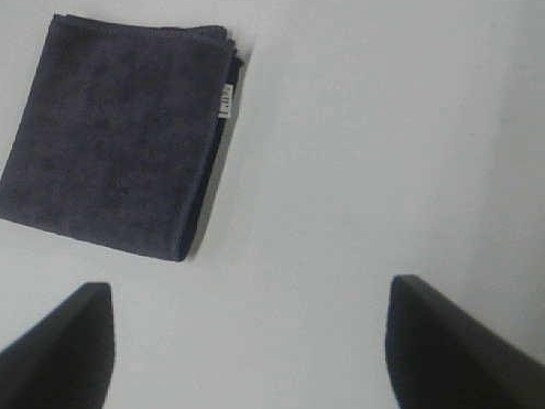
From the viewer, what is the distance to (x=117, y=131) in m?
0.386

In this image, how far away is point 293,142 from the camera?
373mm

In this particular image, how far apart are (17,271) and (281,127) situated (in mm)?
212

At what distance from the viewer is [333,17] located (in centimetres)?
39.0

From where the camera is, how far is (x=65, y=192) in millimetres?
384

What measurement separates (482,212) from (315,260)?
0.105 metres

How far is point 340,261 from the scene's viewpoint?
13.79 inches

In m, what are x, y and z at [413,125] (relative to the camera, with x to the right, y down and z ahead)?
(0.091, -0.052, 0.362)

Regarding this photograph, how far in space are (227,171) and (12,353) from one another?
11.61 inches

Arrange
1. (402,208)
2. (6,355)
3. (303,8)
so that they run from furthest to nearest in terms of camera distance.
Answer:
(303,8) > (402,208) > (6,355)

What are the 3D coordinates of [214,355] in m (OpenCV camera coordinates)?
(-0.037, 0.094, 0.351)

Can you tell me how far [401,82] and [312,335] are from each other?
0.575 ft

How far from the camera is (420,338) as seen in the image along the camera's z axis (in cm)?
10.5

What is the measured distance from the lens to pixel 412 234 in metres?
0.347

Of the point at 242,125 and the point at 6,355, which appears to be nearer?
the point at 6,355

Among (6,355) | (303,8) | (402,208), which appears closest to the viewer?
(6,355)

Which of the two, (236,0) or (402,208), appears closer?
(402,208)

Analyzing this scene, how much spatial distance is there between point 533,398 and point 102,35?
397 millimetres

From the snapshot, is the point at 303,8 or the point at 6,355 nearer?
the point at 6,355

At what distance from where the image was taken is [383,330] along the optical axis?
0.339 meters

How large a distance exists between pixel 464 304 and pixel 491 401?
0.267m

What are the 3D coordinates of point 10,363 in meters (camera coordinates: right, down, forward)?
(-0.039, 0.024, 0.083)

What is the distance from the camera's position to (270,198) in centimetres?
36.7
